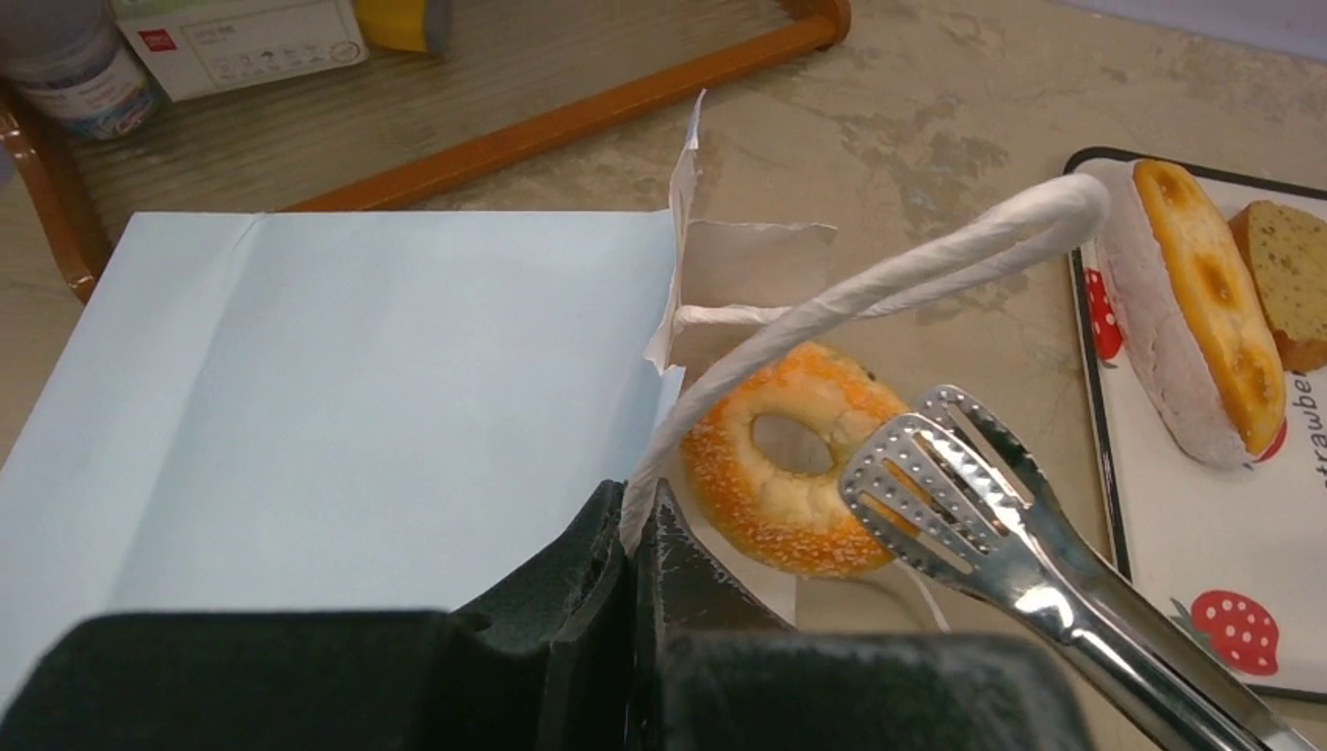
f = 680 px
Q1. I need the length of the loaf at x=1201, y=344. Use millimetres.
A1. around 198 mm

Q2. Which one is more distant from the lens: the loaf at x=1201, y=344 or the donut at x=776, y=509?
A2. The farther one is the loaf.

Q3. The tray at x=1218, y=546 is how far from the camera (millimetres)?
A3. I'd say 380 mm.

